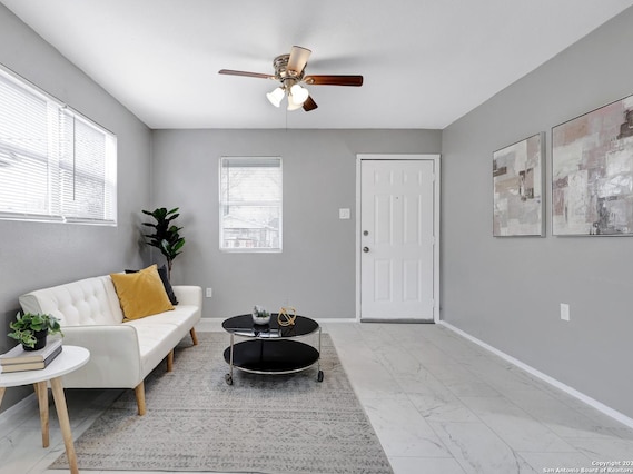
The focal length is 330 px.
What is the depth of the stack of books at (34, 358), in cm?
141.9
